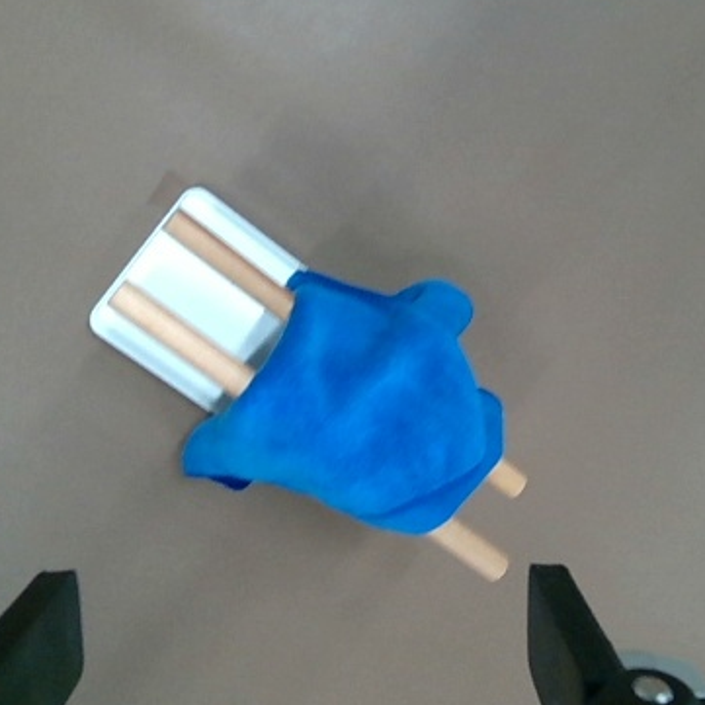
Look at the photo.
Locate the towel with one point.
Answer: x=360, y=422
